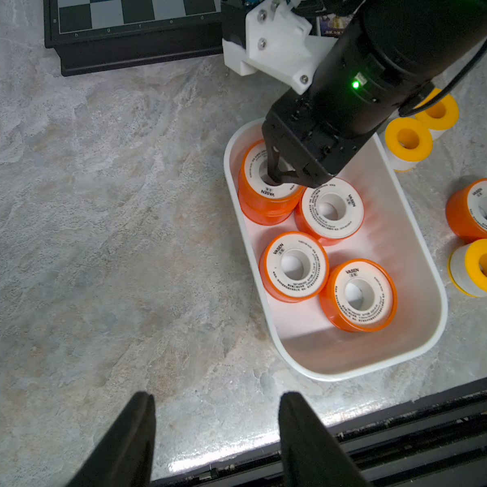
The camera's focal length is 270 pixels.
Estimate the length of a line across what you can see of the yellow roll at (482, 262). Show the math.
Actual size ≈ 5.7 cm
Endpoints: (481, 239), (485, 295)
Size in pixels = √((485 − 481)² + (295 − 239)²) = 56 px
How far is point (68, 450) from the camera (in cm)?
26.7
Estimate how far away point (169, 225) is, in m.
0.323
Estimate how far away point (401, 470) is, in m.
0.266
